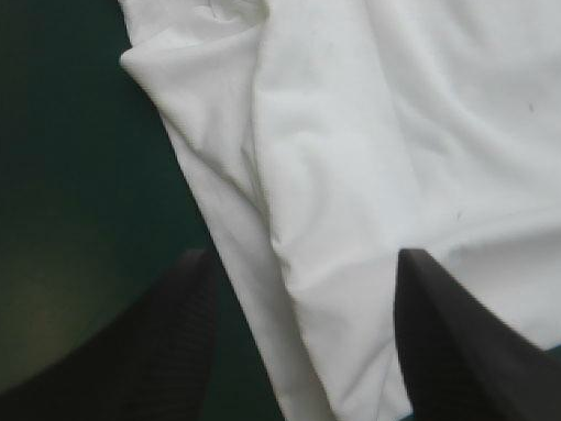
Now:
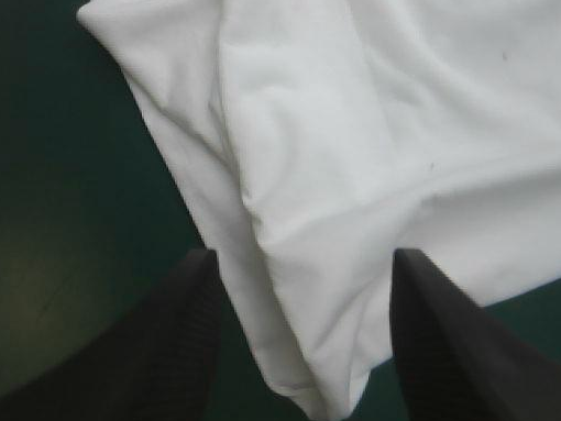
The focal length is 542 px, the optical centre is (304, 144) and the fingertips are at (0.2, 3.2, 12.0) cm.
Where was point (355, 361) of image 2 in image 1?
[382, 413]
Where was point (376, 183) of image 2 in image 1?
[404, 231]
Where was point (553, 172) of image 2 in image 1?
out of view
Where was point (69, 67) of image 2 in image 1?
[109, 109]
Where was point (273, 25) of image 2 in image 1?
[305, 74]
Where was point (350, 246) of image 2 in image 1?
[377, 295]
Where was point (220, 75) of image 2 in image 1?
[253, 120]
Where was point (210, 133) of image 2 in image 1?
[242, 176]
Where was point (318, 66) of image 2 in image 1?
[348, 114]
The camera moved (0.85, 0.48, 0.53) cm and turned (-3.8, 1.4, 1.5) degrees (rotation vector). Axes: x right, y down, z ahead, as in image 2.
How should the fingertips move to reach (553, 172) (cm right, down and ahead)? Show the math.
Same point in image 1: out of view, so can't triangulate
Depth by eye ≈ 30.2 cm
Right of the camera ≈ 13.7 cm
Down from the camera ≈ 1.5 cm
Offset = (right, down, depth) - fingertips = (13.7, 1.5, 30.2) - (0.2, 3.2, 12.0) = (13.5, -1.7, 18.2) cm
Would the fingertips close on that exact spot? no
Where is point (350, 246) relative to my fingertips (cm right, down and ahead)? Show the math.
Same point in image 1: (377, 295)
Lens distortion: small
With the camera's turn undone = (377, 295) rotated by (3.8, -1.4, -1.5) degrees = (366, 255)
Shift in x = 366 - 350 = 16 px
Pixels from centre = 366 - 304 = 62 px
Depth = (focal length * move right - pixels from centre * move ahead) / shift = (542 * 0.85 - 62 * 0.53) / 16 = (460.7 - 32.86) / 16 = 427.84 / 16 = 26.7 cm
Right of the camera = (x - centre x) * depth / focal length = (350 - 304) * 26.7 / 542 = 2.3 cm
Down from the camera = (y - centre y) * depth / focal length = (246 - 144) * 26.7 / 542 = 5.0 cm
Offset = (right, down, depth) - fingertips = (2.3, 5.0, 26.7) - (0.2, 3.2, 12.0) = (2.1, 1.8, 14.7) cm
Would the fingertips close on that exact spot? no
